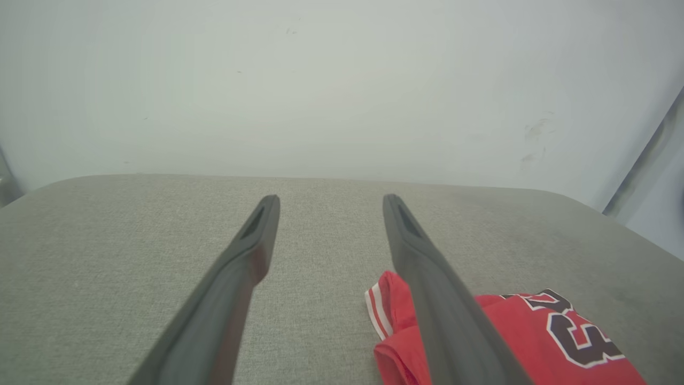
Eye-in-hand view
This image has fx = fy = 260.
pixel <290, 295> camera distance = 0.25 m.
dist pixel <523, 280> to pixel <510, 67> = 0.60 m.
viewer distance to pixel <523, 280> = 0.31 m.
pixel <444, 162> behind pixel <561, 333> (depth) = 0.56 m.
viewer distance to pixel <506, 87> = 0.69 m.
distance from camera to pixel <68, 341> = 0.18 m.
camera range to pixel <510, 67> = 0.67 m.
